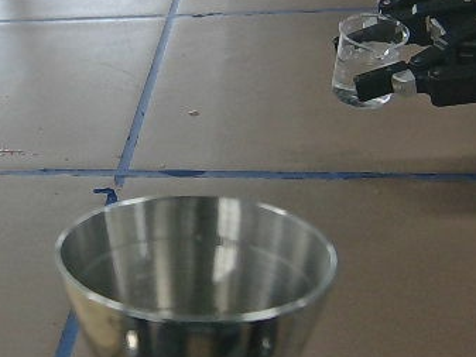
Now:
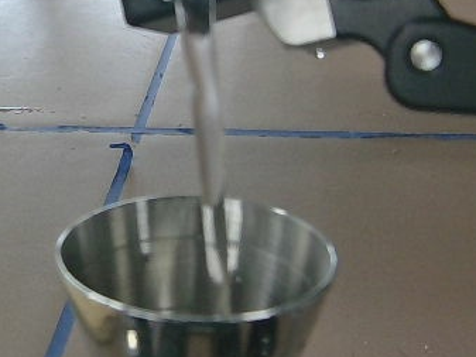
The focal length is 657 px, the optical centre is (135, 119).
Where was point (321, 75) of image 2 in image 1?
[300, 113]
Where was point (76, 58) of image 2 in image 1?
[57, 96]
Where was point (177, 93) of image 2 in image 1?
[159, 133]
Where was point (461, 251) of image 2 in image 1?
[445, 298]
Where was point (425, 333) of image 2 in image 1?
out of view
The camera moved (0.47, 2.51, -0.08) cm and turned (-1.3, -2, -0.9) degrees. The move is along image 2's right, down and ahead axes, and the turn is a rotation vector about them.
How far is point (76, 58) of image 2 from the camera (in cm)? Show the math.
Same point in image 1: (57, 96)
Lens distortion: small
Corrected for the turn = (57, 96) rotated by (1.3, 2, 0.9) degrees = (81, 80)
Parallax in y = 80 - 58 = 22 px
Pixels from centre = 80 - 119 = -39 px
Depth = (focal length * move down - pixels from centre * move ahead) / parallax = (657 * 2.51 - (-39) * (-0.08)) / 22 = (1649.07 - 3.12) / 22 = 1645.95 / 22 = 74.8 cm
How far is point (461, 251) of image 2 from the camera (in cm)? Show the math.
Same point in image 1: (445, 298)
Lens distortion: small
Corrected for the turn = (445, 298) rotated by (1.3, 2, 0.9) degrees = (469, 290)
Parallax in y = 290 - 251 = 39 px
Pixels from centre = 290 - 119 = 171 px
Depth = (focal length * move down - pixels from centre * move ahead) / parallax = (657 * 2.51 - 171 * (-0.08)) / 39 = (1649.07 - (-13.68)) / 39 = 1662.75 / 39 = 42.6 cm
